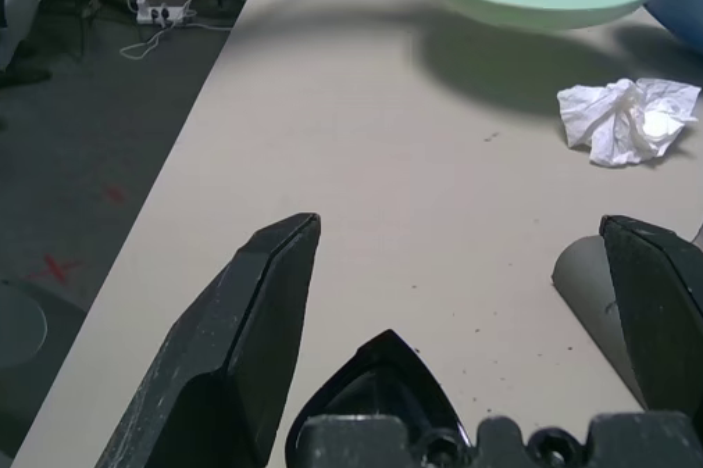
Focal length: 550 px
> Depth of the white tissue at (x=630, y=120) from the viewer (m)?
0.345
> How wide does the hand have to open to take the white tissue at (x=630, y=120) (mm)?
54
